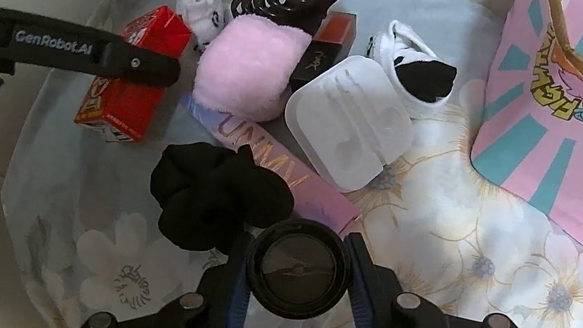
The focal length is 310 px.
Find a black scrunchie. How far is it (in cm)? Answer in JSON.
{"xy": [208, 189], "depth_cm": 13.8}
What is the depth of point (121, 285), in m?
0.162
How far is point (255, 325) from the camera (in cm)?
14.6
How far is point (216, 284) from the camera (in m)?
0.087
